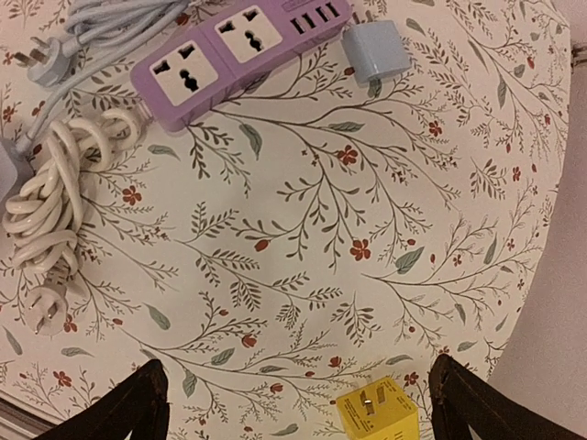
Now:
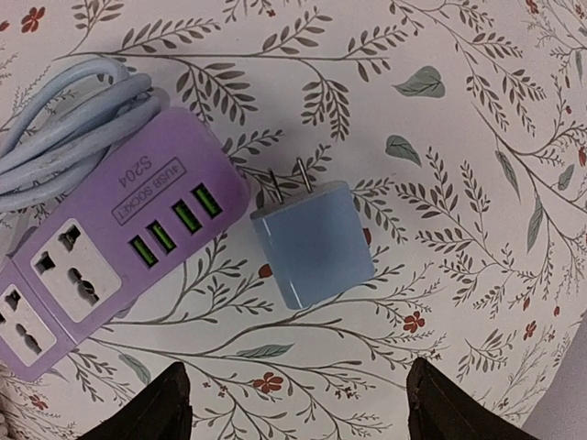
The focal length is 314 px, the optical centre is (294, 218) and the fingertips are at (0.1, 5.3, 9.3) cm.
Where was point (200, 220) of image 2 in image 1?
[329, 17]
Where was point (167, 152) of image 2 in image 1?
out of view
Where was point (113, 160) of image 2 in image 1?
out of view
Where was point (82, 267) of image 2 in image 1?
[256, 29]
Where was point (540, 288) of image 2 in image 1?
[516, 140]
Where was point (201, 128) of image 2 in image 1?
out of view
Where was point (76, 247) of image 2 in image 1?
[254, 19]
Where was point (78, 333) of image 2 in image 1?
[240, 70]
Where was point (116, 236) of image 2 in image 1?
[282, 16]
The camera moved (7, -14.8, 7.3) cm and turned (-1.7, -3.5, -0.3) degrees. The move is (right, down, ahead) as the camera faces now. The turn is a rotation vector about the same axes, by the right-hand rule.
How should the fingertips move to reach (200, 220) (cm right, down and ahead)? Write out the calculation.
In image 1: (329, 17)
Lens distortion: too large to triangulate
Estimated depth ≈ 10.9 cm
Right of the camera = (x - centre x) · depth / focal length = (200 - 294) · 10.9 / 314 = -3.3 cm
Down from the camera = (y - centre y) · depth / focal length = (220 - 218) · 10.9 / 314 = 0.1 cm
Offset = (right, down, depth) - fingertips = (-3.3, 0.1, 10.9) - (0.1, 5.3, 9.3) = (-3.4, -5.2, 1.6) cm
Would the fingertips close on that exact spot? no
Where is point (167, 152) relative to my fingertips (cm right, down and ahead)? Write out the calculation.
In image 1: out of view, so can't triangulate
Estimated depth ≈ 10.2 cm
Right of the camera ≈ -4.5 cm
Down from the camera ≈ -2.3 cm
Offset = (right, down, depth) - fingertips = (-4.5, -2.3, 10.2) - (0.1, 5.3, 9.3) = (-4.6, -7.6, 0.9) cm
Would the fingertips close on that exact spot? no
